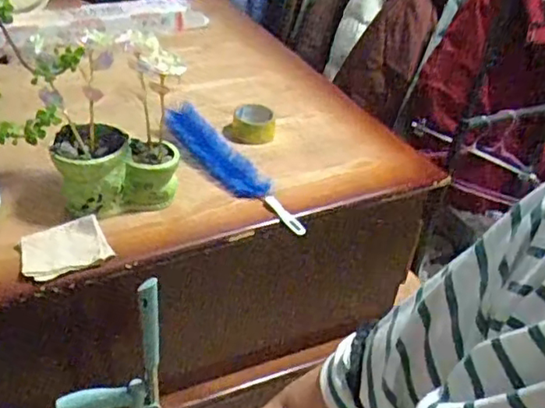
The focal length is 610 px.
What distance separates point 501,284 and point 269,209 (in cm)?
77.0

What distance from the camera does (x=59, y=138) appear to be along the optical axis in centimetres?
94.4

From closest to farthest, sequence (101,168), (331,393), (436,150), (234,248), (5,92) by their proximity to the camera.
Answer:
(331,393) < (101,168) < (234,248) < (5,92) < (436,150)

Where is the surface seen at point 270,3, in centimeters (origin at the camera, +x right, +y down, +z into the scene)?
(-0.6, -68.3, 209.4)

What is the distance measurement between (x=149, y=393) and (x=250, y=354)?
0.412 meters

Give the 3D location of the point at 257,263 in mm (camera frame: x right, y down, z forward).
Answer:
(-27, 109, 1118)

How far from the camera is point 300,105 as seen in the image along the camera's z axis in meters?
1.311

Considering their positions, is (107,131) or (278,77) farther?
(278,77)

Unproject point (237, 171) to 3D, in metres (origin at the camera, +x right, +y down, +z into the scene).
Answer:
(-0.064, -0.058, 1.105)

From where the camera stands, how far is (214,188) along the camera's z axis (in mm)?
1087

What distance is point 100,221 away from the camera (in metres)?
0.964

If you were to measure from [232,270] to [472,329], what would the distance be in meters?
0.852

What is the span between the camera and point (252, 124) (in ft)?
3.946

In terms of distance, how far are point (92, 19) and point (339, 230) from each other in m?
0.839

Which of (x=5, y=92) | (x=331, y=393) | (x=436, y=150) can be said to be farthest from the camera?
(x=436, y=150)

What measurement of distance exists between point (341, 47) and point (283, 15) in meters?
0.698

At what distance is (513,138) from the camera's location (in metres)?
1.430

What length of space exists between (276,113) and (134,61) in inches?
15.88

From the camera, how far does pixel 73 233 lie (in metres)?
0.935

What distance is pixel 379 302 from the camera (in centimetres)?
133.5

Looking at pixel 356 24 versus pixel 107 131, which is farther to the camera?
pixel 356 24

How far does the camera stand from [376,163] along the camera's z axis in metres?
1.157

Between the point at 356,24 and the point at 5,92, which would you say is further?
the point at 356,24
